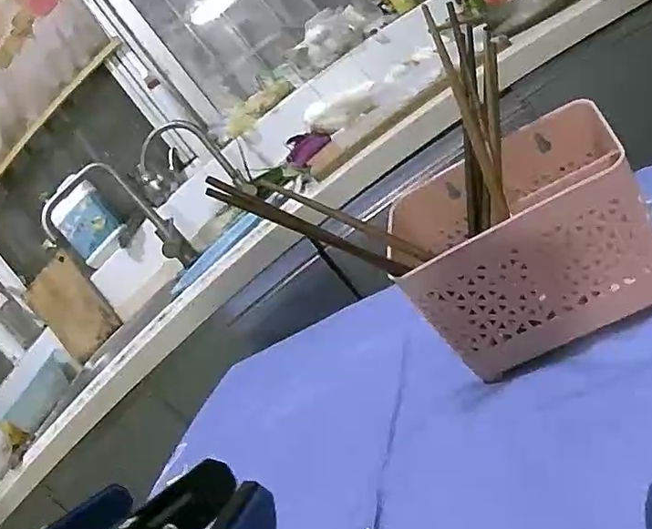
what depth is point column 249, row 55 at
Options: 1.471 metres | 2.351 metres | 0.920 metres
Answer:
1.471 metres
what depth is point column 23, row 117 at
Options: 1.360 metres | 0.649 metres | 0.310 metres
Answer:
1.360 metres
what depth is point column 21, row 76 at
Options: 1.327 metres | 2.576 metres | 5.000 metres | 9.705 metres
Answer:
1.327 metres
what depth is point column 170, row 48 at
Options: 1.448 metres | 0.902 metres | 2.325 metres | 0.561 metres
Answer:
1.448 metres
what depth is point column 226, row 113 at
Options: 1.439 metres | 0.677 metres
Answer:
1.439 metres
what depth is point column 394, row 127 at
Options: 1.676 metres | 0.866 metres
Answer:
0.866 metres
